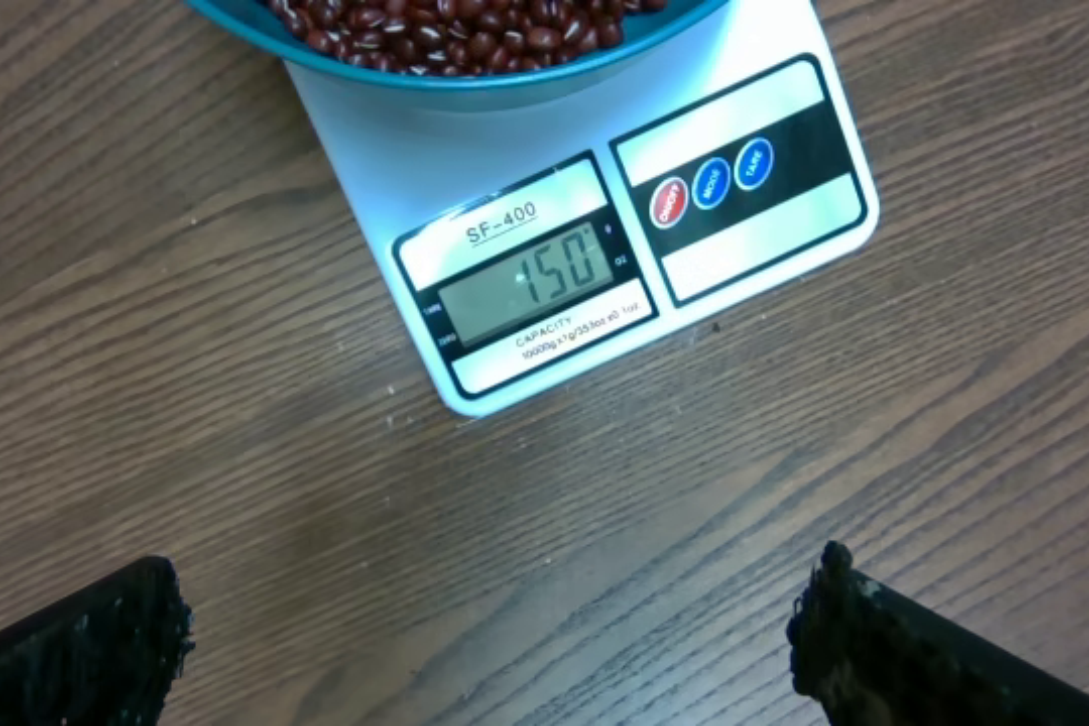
Is the measured width of the display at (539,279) below 0.9 cm? Format: JSON

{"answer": false}

The display at (539,279) needs to end up where the scale at (579,218) is; how far left/right, up/down and forward/back should it go by the camera's axes? [cm] Positive means right and up and forward. Format: JSON

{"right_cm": 1.2, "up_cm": 1.8, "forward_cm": -0.2}

